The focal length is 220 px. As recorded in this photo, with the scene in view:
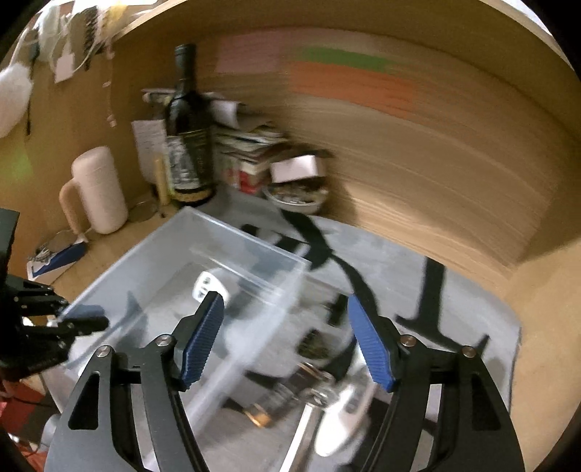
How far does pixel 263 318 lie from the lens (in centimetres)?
24.1

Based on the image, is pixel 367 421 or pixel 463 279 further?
pixel 463 279

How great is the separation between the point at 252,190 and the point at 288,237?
0.104 m

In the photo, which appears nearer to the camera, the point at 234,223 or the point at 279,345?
the point at 279,345

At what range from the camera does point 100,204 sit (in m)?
0.284

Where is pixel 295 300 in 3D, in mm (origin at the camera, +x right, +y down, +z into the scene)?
(11, 67, 255)

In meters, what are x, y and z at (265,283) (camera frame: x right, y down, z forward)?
(-0.023, 0.048, 0.257)

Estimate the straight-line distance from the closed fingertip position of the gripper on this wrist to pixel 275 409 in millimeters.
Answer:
119

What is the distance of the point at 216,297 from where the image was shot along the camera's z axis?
0.105m

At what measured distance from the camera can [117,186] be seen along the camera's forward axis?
12.19 inches

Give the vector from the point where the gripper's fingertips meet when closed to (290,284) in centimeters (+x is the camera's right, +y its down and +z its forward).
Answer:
(0.3, 0.0, 6.2)

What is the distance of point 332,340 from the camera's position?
228 millimetres

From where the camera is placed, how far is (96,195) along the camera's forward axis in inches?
10.60

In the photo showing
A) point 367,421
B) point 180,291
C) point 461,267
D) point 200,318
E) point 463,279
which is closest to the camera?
point 200,318

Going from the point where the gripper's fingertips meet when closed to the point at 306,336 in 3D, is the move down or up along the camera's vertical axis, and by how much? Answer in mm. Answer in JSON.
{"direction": "down", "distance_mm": 66}

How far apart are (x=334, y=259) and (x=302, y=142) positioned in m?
0.223

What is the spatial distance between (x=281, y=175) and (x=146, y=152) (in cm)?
28.7

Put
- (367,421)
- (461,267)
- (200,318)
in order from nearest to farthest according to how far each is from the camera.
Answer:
1. (200,318)
2. (367,421)
3. (461,267)

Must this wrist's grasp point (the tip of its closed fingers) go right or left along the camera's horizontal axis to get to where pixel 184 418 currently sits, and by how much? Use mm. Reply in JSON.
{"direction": "left", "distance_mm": 29}

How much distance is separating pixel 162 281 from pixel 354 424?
0.876 ft

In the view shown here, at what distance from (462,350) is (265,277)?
0.212m

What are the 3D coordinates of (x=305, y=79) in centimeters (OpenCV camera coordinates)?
(3.4, -27.7, 31.0)

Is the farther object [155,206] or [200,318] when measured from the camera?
[155,206]

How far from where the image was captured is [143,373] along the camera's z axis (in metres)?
0.052

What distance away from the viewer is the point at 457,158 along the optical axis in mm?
257

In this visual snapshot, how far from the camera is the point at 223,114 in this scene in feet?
0.947

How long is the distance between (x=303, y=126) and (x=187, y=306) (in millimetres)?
344
